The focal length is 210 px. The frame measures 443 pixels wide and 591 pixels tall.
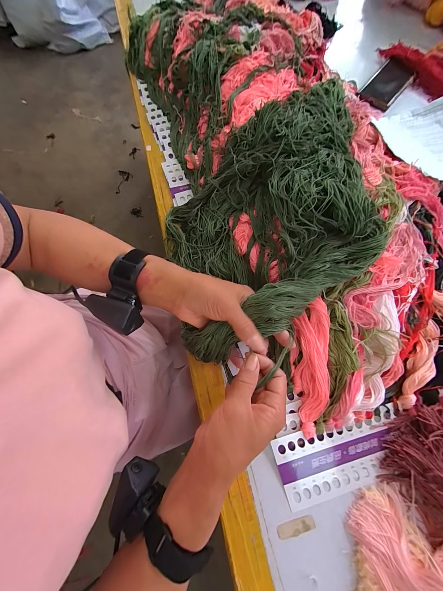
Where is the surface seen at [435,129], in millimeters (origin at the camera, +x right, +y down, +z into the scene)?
(444, -344, 443)

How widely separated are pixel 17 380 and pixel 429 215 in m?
0.552

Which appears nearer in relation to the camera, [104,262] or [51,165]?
[104,262]

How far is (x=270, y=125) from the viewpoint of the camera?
32.6 cm

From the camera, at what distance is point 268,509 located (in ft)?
0.882

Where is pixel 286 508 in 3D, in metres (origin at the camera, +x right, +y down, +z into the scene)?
(0.082, 0.266, 0.269)

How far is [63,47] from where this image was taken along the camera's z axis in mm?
1543

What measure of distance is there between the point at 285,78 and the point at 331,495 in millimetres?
697

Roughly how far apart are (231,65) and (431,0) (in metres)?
0.598

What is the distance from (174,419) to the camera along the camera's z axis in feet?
1.253

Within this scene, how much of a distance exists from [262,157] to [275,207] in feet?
0.298

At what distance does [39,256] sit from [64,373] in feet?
0.510

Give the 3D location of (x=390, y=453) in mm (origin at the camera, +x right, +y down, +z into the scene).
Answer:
(217, 203, 275)

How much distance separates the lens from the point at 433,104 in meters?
0.447

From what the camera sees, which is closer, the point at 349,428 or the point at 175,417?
the point at 349,428

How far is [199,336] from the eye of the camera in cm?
26.4

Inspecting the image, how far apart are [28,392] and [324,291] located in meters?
0.332

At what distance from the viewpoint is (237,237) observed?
0.342 metres

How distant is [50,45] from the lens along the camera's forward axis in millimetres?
1564

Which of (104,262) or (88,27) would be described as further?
(88,27)

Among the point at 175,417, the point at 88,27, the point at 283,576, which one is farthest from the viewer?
the point at 88,27

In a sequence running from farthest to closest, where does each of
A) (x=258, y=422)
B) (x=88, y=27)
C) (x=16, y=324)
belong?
(x=88, y=27) > (x=258, y=422) > (x=16, y=324)

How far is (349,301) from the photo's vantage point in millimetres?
291
